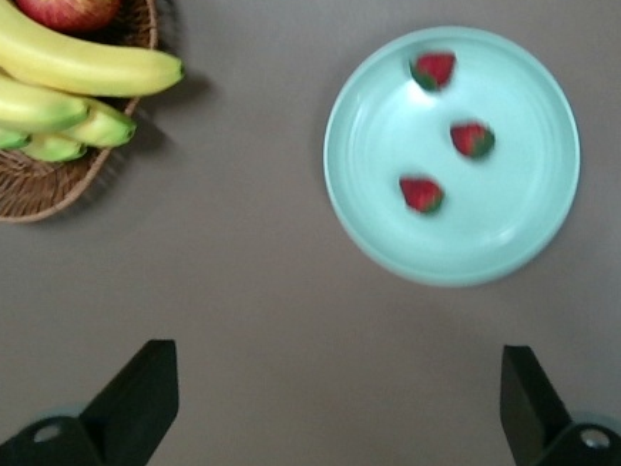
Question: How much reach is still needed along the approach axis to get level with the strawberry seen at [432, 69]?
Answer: Approx. 10.7 inches

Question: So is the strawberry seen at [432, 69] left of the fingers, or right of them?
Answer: Right

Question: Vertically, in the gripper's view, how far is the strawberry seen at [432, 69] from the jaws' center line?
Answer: 4.5 inches up

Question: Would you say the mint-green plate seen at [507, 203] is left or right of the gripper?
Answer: Right

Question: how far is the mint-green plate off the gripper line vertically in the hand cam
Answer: 0.3 inches up

